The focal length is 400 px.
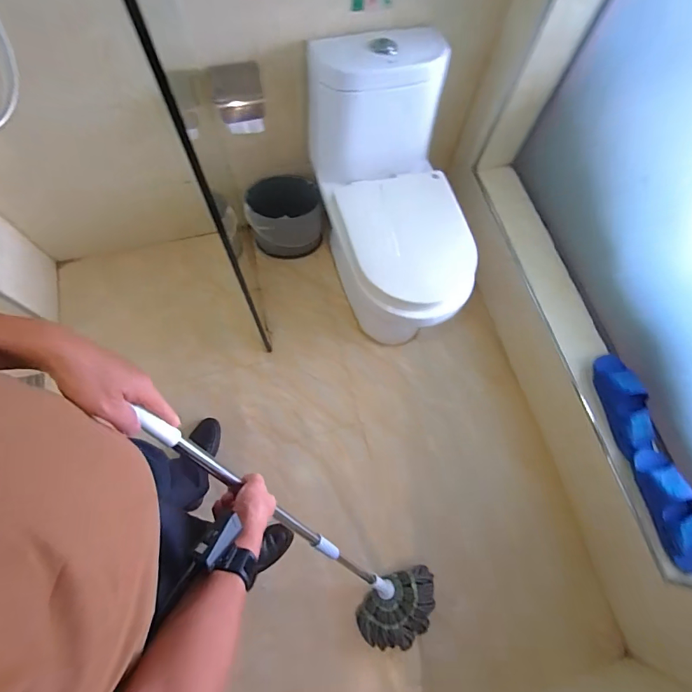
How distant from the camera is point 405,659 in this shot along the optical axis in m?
1.303

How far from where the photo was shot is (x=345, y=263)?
1.577 metres

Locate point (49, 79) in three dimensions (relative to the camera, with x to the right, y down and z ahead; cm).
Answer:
(-80.4, -72.3, 107.4)

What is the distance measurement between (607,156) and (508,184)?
11.90 inches

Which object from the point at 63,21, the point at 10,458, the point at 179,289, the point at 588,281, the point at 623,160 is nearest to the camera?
the point at 10,458

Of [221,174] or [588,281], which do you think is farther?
[221,174]

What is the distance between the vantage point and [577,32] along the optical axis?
3.385 ft

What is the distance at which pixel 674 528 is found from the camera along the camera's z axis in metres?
1.027

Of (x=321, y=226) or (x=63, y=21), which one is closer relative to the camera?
(x=63, y=21)

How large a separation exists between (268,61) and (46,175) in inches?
34.19

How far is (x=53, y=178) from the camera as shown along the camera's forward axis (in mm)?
1343

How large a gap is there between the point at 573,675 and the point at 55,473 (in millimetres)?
1593

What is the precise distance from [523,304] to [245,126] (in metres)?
1.080

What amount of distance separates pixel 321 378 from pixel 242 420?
0.329 metres

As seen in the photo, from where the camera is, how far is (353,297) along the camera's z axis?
5.232 feet

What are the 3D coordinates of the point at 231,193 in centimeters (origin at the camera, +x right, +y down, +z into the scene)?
(-43.7, -58.4, 151.8)

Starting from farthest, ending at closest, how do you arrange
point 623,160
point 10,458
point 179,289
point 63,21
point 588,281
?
1. point 179,289
2. point 588,281
3. point 623,160
4. point 63,21
5. point 10,458

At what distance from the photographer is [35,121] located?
1174mm

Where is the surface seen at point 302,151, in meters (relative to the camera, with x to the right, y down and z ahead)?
(-0.145, -0.650, 1.321)

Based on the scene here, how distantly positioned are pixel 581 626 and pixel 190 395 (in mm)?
1509

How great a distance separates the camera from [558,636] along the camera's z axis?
50.02 inches

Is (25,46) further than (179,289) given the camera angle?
No

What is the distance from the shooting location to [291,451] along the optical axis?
1.418 meters
